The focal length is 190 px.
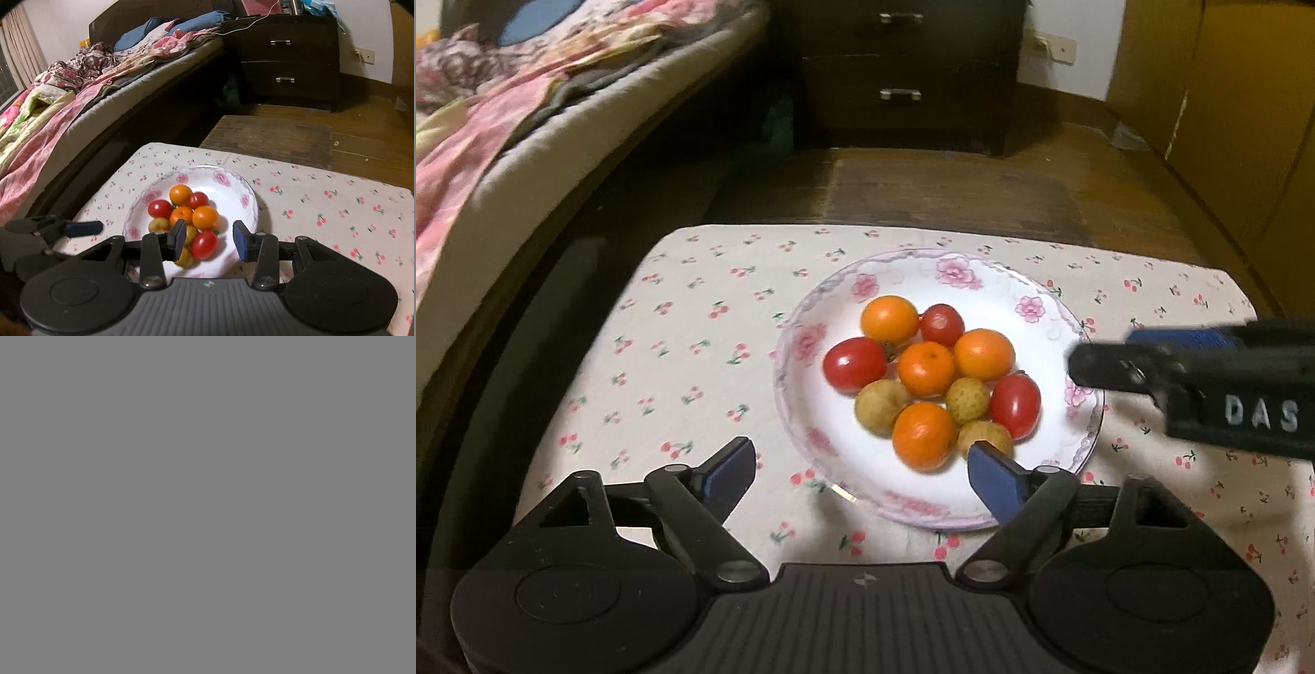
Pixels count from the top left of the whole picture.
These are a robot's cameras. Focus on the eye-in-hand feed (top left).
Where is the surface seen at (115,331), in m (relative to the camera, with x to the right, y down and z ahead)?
(-0.023, 0.037, 0.032)

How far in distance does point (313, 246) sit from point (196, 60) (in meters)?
0.760

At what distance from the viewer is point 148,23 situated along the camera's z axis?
95.2 cm

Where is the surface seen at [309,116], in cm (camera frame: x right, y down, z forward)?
(49.5, -31.0, 81.9)

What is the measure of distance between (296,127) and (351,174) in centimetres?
36.8

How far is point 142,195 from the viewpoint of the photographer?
0.290 m

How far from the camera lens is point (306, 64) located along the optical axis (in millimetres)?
692

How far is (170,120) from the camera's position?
23.91 inches

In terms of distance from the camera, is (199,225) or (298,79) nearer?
(199,225)

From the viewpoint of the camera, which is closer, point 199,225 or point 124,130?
point 199,225

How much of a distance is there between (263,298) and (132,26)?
1794 millimetres

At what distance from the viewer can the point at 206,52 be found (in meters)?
0.690

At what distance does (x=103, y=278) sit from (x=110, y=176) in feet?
1.415

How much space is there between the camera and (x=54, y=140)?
304mm

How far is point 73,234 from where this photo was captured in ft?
0.545

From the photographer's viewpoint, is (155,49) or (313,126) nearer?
(313,126)

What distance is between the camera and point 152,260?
0.069 meters
